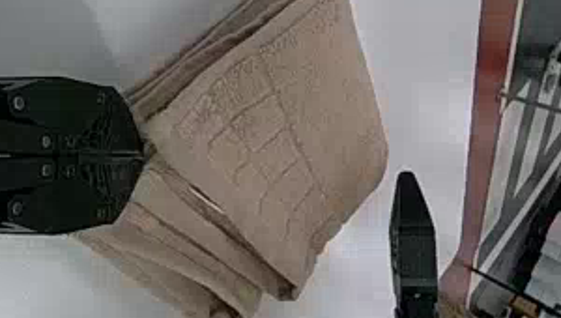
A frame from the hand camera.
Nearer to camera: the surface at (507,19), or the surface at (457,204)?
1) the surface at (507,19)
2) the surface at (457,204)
2) the surface at (457,204)
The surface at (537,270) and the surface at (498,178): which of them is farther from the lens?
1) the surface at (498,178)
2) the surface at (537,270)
2) the surface at (537,270)
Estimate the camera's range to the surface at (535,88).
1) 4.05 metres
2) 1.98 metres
1) 4.05 metres
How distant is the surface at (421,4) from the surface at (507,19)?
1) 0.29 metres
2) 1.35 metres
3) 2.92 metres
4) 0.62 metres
3) 2.92 metres
